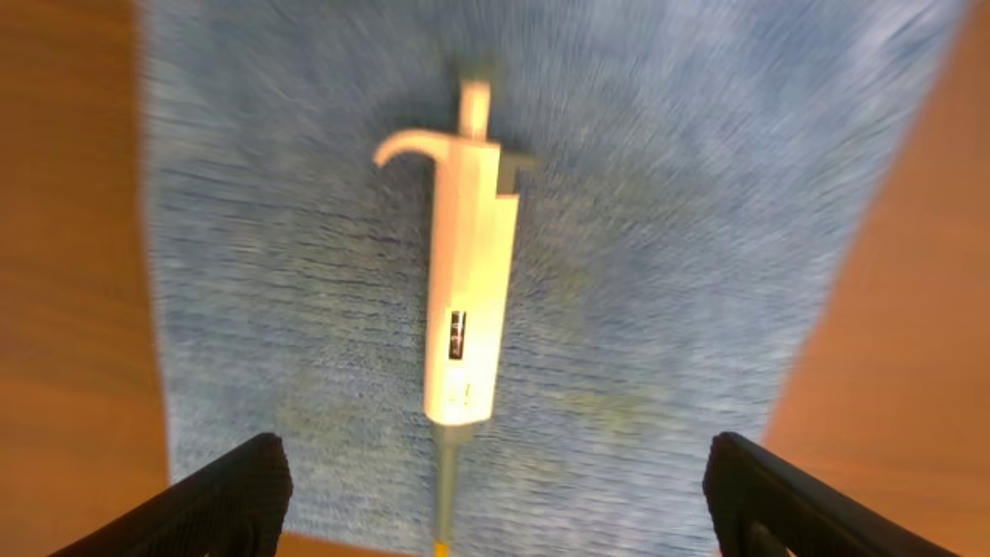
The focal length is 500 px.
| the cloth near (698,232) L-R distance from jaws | right by 8 cm |
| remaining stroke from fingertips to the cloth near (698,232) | 14 cm |
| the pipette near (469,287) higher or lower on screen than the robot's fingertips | higher |
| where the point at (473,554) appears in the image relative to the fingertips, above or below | below |
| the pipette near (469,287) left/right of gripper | left |
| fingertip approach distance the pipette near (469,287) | 11 cm |
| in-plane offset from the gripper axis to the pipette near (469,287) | left by 1 cm, then down by 2 cm |
